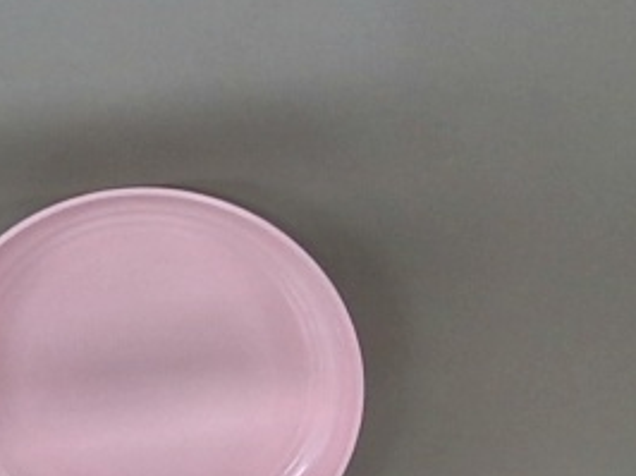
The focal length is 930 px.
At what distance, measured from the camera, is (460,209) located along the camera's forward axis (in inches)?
17.21

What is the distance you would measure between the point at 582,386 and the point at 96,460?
241 mm

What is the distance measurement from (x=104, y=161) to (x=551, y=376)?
9.44 inches

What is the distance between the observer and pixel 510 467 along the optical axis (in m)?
0.478

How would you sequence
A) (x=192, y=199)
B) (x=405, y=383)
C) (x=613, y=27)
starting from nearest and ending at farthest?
(x=192, y=199) < (x=613, y=27) < (x=405, y=383)

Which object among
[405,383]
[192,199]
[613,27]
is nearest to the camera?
[192,199]

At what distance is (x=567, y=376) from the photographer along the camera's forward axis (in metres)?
0.470

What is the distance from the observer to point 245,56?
40.2cm

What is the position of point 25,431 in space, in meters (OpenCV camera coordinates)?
(-0.140, 0.093, 0.425)

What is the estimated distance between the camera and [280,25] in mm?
401

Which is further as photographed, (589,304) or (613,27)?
(589,304)

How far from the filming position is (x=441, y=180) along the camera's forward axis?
0.432 m

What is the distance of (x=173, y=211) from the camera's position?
0.403 metres

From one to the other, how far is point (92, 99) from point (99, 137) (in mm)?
17

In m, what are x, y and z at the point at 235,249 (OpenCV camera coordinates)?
(-0.038, 0.006, 0.416)

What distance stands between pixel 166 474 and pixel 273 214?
0.139 metres

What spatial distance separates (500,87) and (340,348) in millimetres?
134

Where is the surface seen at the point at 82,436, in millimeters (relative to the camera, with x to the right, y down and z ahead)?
(-113, 96, 432)

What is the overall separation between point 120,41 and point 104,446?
19.0cm

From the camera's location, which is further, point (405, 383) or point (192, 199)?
point (405, 383)

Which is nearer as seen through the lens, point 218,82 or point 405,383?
point 218,82

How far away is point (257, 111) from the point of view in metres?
0.409

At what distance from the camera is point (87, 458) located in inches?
17.12
